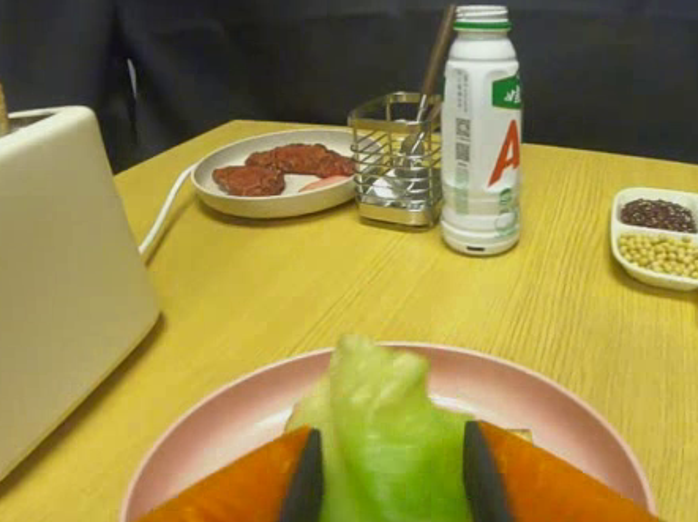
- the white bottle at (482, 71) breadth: 5.3 centimeters
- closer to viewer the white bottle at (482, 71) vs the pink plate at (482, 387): The pink plate
